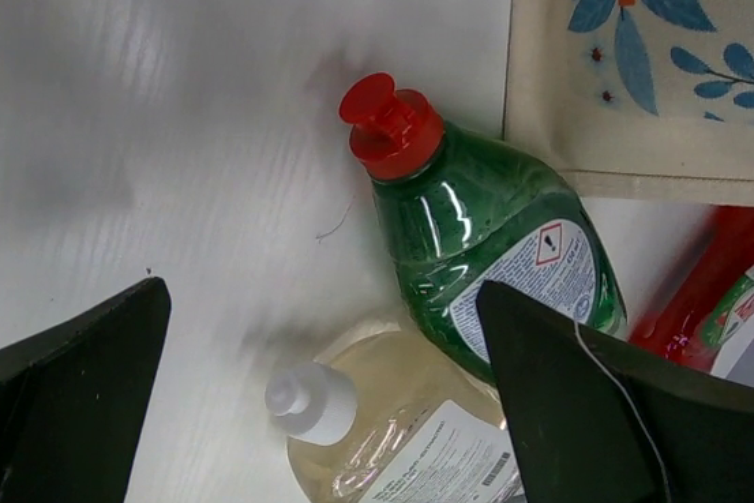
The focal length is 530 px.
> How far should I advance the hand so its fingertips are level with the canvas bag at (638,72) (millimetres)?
76 millimetres
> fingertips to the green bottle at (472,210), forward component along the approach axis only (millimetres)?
46 millimetres
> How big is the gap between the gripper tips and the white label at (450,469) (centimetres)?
15 centimetres
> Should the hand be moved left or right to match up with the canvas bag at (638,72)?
Right
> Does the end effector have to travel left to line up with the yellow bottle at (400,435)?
Nope
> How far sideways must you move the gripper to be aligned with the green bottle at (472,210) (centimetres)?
5 centimetres to the right
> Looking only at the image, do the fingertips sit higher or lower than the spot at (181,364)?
Higher
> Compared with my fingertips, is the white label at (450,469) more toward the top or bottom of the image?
Bottom
